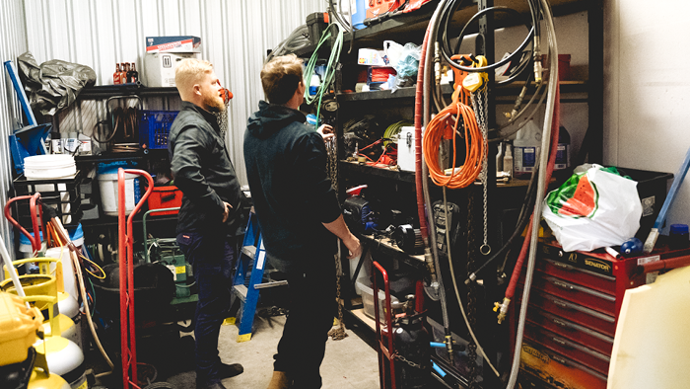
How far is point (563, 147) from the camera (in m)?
2.850
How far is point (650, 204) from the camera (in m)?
2.432
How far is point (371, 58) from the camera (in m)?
3.447
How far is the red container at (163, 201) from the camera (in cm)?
460.5
